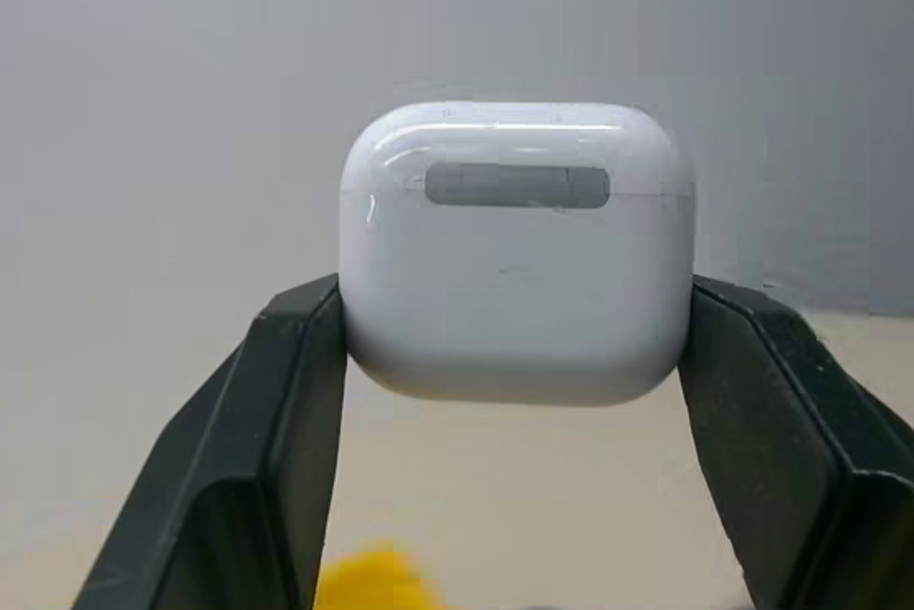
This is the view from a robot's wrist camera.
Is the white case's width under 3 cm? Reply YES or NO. NO.
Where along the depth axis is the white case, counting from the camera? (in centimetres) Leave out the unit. 8.7
